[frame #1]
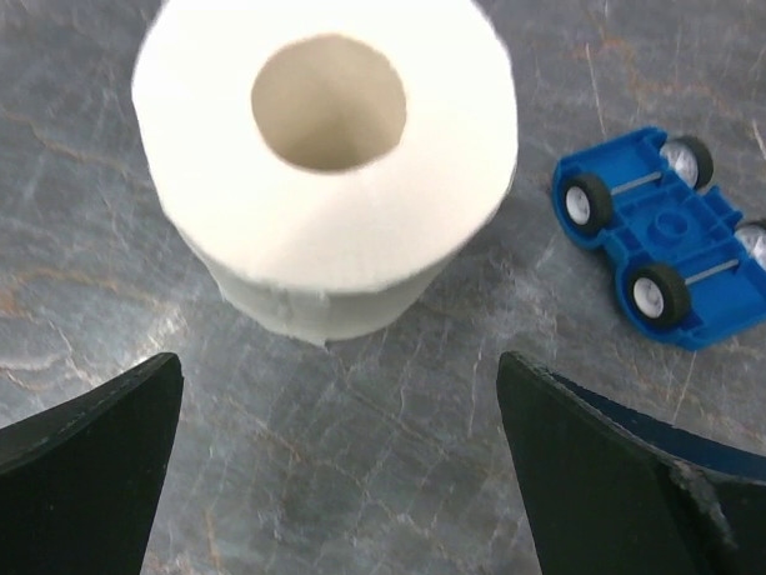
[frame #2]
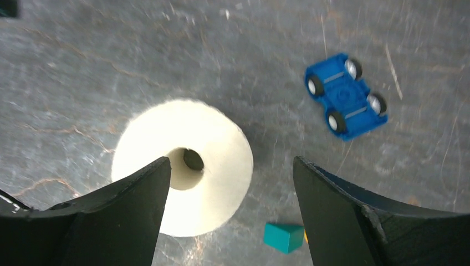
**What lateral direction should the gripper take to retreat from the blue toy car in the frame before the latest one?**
Left

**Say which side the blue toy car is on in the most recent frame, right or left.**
Right

